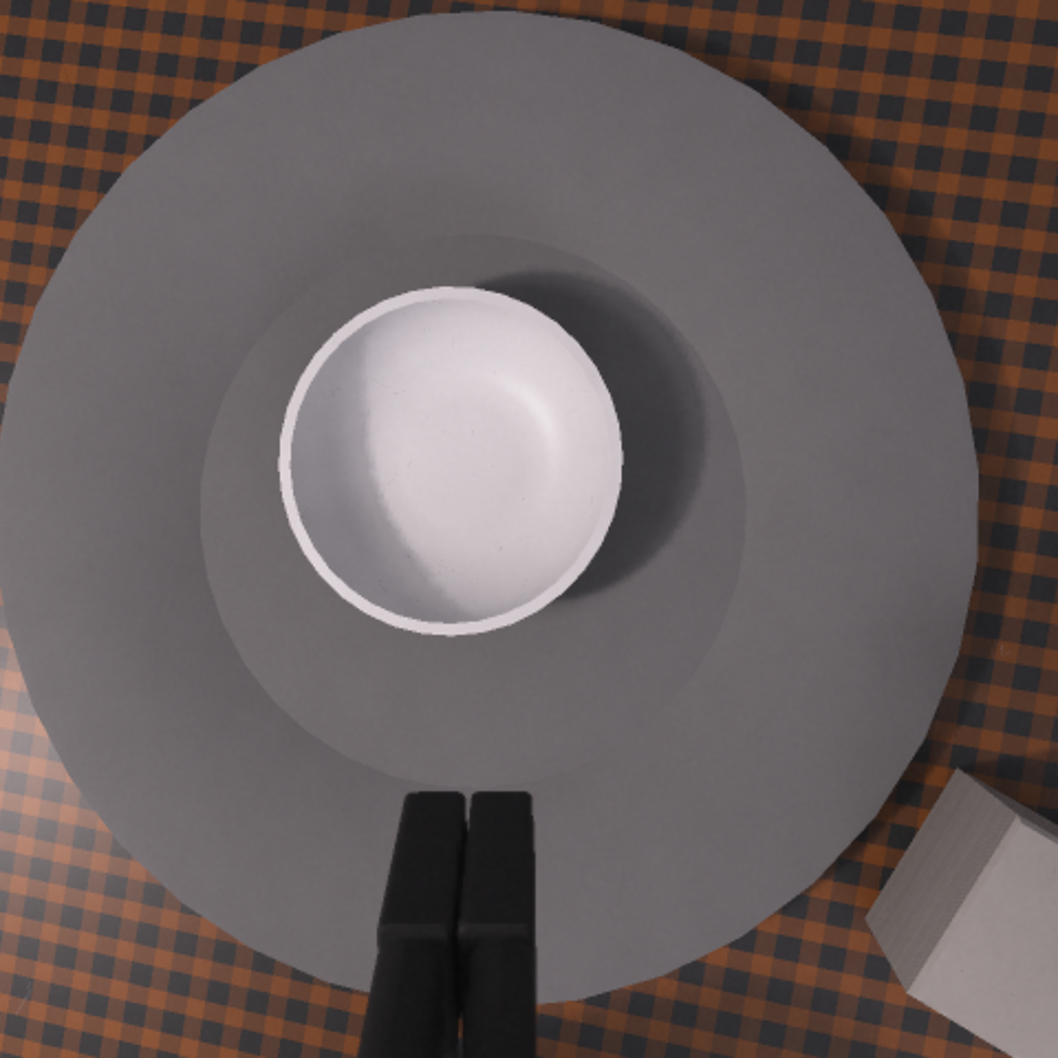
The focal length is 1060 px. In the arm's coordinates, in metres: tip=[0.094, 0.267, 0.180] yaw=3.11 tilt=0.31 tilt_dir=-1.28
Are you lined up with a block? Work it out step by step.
Block: pixel (1030, 931)
Going straight down, the gripper lands at: (549, 696)
Gap right in the image: about 0.109 m
Gap up in the image: about -0.044 m
Image right, in the arm's axes = (cos(yaw), sin(yaw)) = (cos(3.11), sin(3.11)) = (-1.000, 0.032)
Image up, in the arm's axes = (-sin(yaw), cos(yaw)) = (-0.032, -1.000)
Move = gap right * image right + gap up * image up = 0.109 * (-1.000, 0.032) + (-0.044) * (-0.032, -1.000) = (-0.108, 0.047) m
Goal = tip + move = (0.094, 0.267) + (-0.108, 0.047) = (-0.014, 0.314) m
Length of the move = sqrt((-0.108)^2 + 0.047^2) = 0.118 m
Lined up (within 0.02 m)? 0.118 >= 0.02, so no
